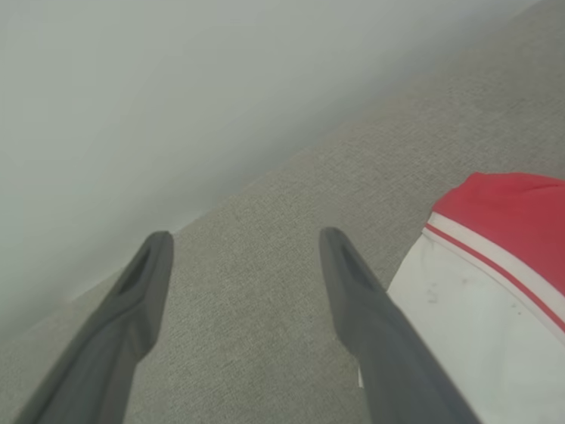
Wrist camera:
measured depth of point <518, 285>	23.2cm.
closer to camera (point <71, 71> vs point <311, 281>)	Point <311, 281>.
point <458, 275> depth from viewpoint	25.8cm.
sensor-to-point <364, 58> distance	56.8cm.
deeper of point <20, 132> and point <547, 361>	Point <20, 132>.
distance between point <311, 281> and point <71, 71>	33.0cm.
